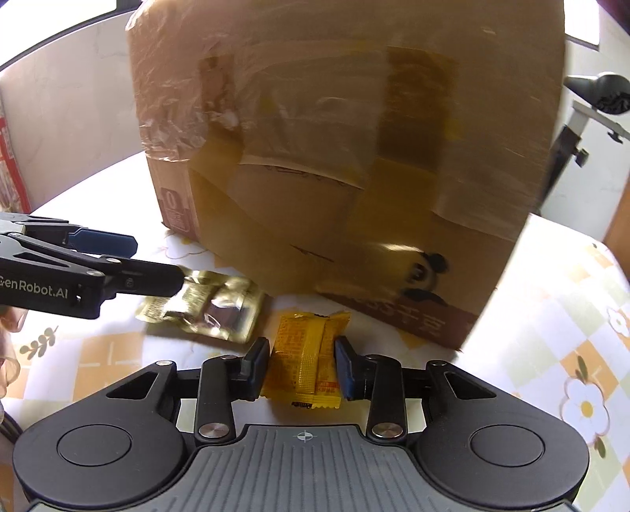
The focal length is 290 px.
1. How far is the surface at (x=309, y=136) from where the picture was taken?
Its depth is about 14cm.
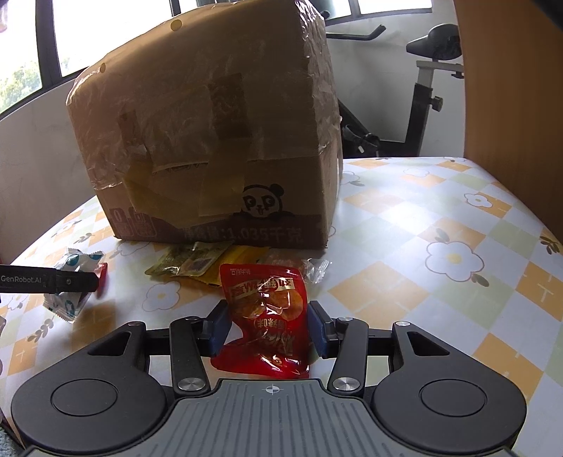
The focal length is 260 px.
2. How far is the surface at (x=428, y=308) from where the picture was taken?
Its depth is about 16cm.
